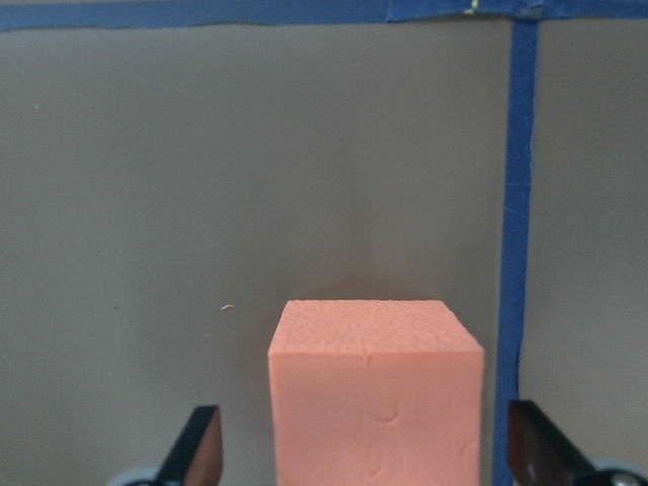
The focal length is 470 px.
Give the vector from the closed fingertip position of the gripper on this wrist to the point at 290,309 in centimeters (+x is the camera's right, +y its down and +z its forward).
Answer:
(-2.5, -3.4, 1.3)

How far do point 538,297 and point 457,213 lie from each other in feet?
0.152

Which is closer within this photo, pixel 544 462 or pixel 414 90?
pixel 544 462

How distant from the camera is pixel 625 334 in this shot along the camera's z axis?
18.5 cm

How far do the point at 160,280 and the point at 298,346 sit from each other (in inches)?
3.26

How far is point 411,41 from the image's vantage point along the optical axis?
17.3cm

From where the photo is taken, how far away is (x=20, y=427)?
0.643 feet

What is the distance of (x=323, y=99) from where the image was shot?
17.7 cm

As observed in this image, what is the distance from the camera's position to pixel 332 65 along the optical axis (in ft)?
0.575

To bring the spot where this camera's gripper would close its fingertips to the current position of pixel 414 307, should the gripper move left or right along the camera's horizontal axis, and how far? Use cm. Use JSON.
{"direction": "right", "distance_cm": 2.1}

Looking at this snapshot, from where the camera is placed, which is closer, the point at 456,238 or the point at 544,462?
the point at 544,462

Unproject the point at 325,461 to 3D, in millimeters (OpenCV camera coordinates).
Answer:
(0, 60, 129)

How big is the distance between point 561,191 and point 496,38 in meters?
0.062

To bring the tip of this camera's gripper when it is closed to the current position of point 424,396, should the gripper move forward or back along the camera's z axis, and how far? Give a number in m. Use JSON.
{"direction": "back", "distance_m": 0.034}

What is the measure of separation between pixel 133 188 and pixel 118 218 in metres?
0.013

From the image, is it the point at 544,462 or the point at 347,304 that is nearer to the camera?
the point at 544,462

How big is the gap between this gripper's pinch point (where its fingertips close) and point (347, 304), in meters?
0.039

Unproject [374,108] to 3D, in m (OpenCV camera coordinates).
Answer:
(0.018, -0.051, 0.177)

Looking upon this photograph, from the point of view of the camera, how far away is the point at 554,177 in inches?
7.01

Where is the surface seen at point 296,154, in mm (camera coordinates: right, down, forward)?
(-11, -34, 179)

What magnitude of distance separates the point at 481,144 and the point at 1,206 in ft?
0.618

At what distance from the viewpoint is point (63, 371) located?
0.192 meters

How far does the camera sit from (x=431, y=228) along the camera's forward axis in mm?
181

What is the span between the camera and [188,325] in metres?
0.189

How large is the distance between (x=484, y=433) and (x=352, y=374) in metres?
0.096
